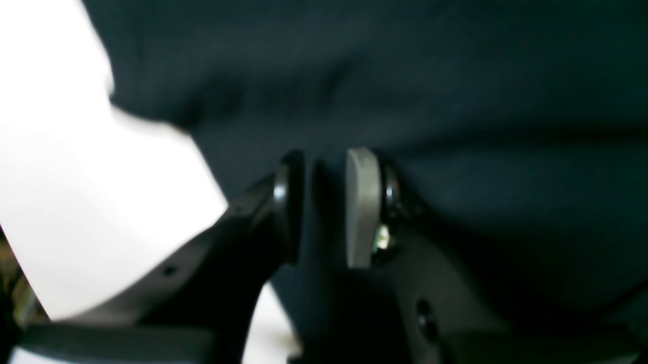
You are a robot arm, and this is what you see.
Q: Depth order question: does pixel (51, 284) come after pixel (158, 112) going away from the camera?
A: Yes.
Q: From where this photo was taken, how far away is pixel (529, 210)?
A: 101 millimeters.
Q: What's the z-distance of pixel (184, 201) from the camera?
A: 159 millimeters.
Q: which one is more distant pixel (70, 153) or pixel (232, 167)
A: Pixel (70, 153).
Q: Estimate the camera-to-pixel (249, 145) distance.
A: 131 millimeters.
